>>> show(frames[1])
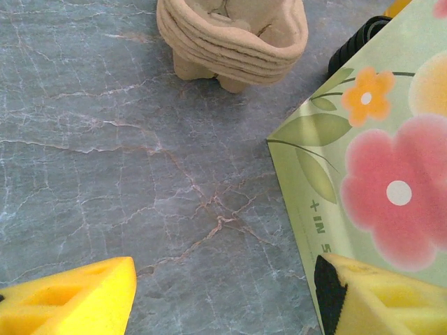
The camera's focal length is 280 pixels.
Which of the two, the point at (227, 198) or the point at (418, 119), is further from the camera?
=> point at (227, 198)
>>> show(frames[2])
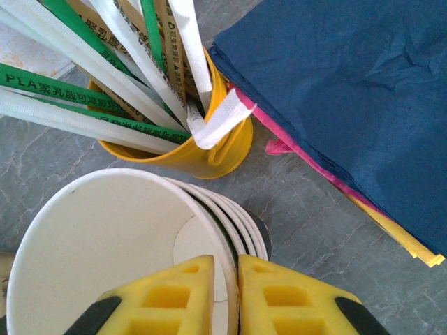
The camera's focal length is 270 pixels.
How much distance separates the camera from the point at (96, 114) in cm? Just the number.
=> 17.3
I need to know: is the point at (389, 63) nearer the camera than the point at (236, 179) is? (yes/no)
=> yes
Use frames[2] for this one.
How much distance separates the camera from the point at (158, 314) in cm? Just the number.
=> 5.8
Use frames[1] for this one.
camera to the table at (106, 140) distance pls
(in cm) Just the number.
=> 18.1
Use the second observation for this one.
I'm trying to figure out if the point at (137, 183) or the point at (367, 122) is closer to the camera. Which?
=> point at (137, 183)
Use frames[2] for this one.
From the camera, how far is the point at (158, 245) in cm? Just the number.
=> 16.4
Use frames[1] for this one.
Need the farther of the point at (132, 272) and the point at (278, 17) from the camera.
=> point at (278, 17)
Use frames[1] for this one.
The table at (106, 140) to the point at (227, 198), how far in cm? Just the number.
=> 9.2
